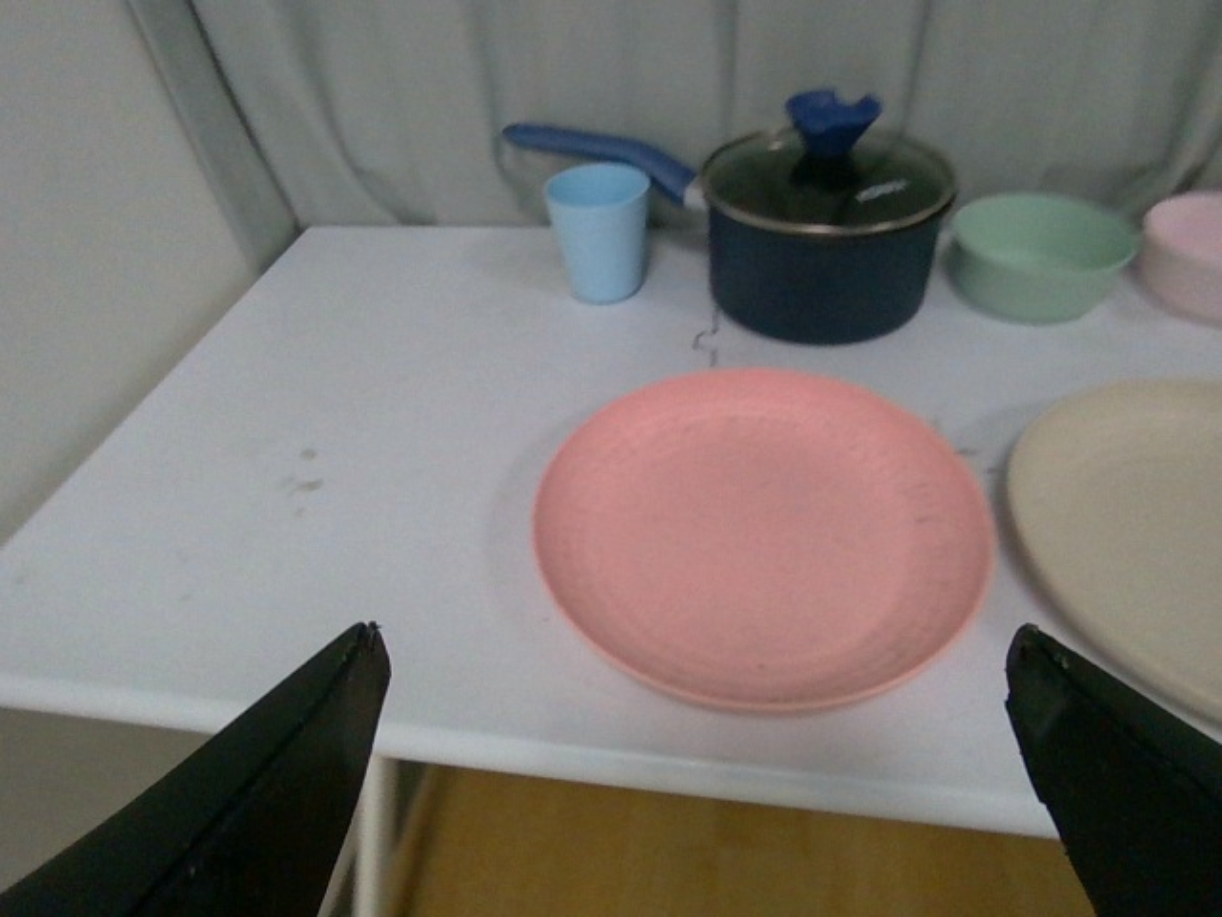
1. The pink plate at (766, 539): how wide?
22.5 centimetres
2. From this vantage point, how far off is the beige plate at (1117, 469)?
41.8 centimetres
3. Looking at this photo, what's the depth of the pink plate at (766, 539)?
41.1 centimetres
